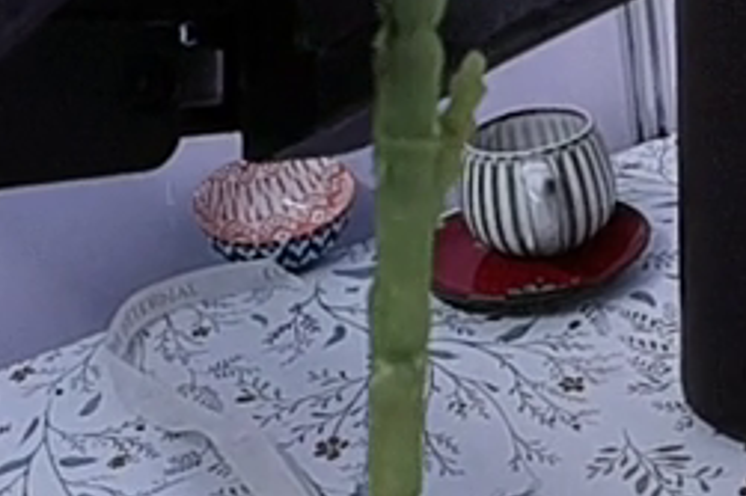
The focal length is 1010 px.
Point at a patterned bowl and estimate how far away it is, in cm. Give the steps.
Location: (277, 197)
Endpoints: (194, 215), (349, 215)
Size in pixels = 349 - 194 = 155 px
Physical size ≈ 11.3 cm
Depth = focal length · physical size / size in pixels = 1010 · 11.3 / 155 = 73.6 cm
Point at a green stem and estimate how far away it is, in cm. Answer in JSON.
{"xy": [411, 149], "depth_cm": 7.1}
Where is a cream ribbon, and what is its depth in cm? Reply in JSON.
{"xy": [153, 396], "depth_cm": 57.4}
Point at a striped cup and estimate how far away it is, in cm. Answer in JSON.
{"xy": [545, 179], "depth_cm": 58.2}
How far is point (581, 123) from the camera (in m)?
0.64
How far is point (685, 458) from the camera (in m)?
0.43
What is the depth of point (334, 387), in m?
0.55
